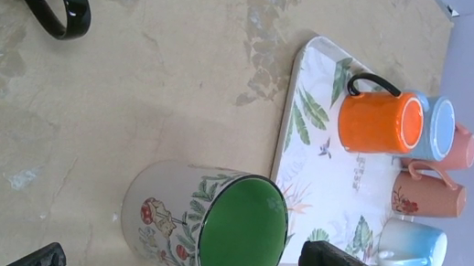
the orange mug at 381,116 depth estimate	51.8 centimetres
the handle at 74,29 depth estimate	23.5 centimetres
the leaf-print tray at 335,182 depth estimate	57.7 centimetres
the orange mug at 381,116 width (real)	10.8 centimetres
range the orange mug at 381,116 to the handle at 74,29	41.7 centimetres
